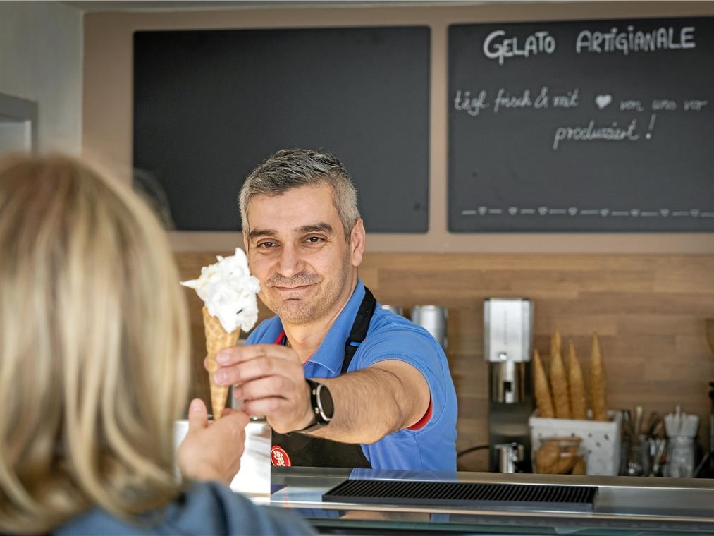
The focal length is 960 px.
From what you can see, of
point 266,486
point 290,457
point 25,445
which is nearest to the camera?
point 25,445

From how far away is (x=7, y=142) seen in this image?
298 cm

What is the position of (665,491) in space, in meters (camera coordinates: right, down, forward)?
(0.38, 0.28, 1.19)

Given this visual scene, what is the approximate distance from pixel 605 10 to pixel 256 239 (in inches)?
69.1

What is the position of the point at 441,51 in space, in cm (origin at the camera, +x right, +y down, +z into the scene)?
(27, -69, 309)

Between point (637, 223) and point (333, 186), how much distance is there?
1563 millimetres

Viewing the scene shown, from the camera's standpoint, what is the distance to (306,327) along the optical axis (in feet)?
5.77

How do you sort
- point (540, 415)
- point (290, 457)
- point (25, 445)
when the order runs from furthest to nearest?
1. point (540, 415)
2. point (290, 457)
3. point (25, 445)

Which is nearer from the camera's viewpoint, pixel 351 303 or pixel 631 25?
pixel 351 303

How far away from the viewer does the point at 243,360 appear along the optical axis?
1017 mm

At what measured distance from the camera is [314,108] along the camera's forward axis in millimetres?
3184

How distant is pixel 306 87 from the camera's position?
3190mm

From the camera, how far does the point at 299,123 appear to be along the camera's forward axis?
3.19m

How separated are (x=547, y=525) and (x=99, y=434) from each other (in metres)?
0.59

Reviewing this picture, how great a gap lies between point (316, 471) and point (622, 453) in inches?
71.7

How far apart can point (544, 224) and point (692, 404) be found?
0.72m

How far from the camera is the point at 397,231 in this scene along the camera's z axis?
123 inches

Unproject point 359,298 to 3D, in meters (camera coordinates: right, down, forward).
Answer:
(0.01, 0.06, 1.77)

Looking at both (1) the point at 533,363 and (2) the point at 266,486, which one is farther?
(1) the point at 533,363

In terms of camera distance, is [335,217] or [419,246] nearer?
[335,217]

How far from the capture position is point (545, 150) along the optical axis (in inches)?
120

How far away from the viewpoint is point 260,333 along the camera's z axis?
1.95 meters

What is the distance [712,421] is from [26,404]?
2.63 metres
